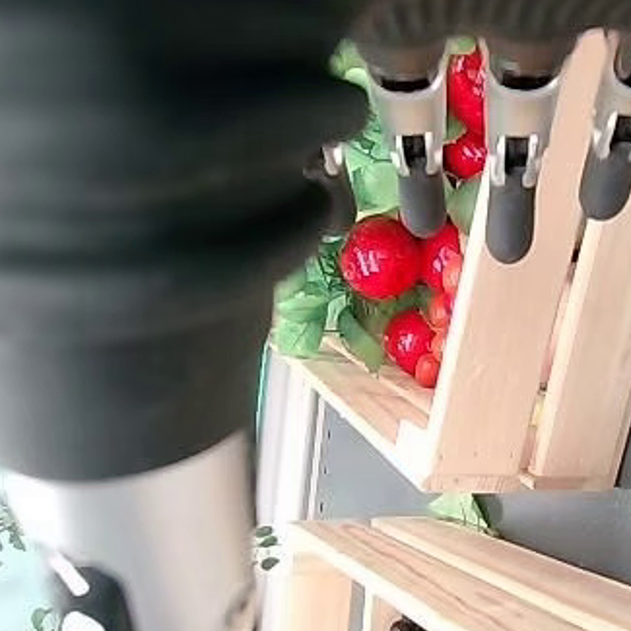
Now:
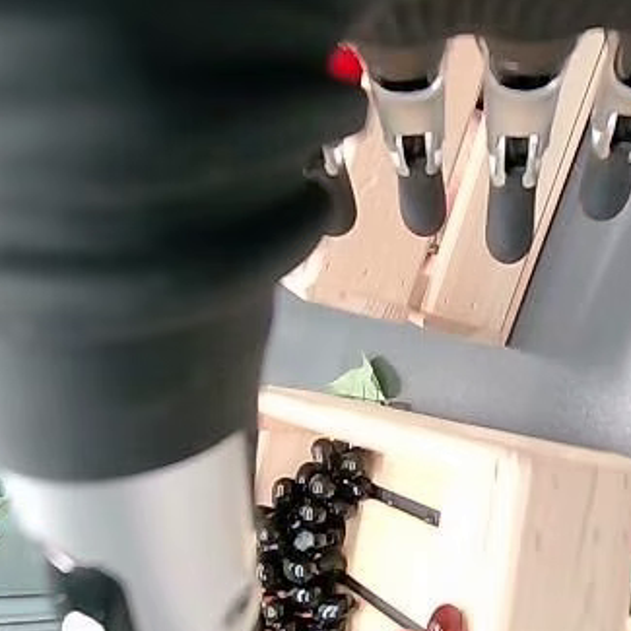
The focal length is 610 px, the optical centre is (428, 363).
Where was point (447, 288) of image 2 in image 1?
[554, 445]
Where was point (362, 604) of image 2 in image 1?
out of view
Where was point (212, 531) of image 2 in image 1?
on the gripper
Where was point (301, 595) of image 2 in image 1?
out of view
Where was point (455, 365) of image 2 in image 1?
[561, 499]
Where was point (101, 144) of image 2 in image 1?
on the gripper
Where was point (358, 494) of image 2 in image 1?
out of view
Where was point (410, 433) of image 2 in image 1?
out of view
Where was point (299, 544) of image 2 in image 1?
out of view
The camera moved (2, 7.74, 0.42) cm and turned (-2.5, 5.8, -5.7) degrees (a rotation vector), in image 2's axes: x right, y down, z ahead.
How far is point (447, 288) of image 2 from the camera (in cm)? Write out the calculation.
In image 1: (554, 445)
Lens distortion: small
With the camera's turn undone = (554, 445) rotated by (2.5, -5.8, 5.7) degrees = (483, 426)
Parallax in y = 426 − 288 = 138 px
Pixels from centre = 426 − 363 = 63 px
Depth = (focal length × move down − pixels from centre × move ahead) ÷ parallax = (610 × 7.74 − 63 × 0.42) ÷ 138 = (4721.4 − 26.46) ÷ 138 = 4694.94 ÷ 138 = 34.0 cm
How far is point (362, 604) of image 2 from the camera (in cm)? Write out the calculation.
In image 1: out of view, so can't triangulate
Depth ≈ 42.7 cm
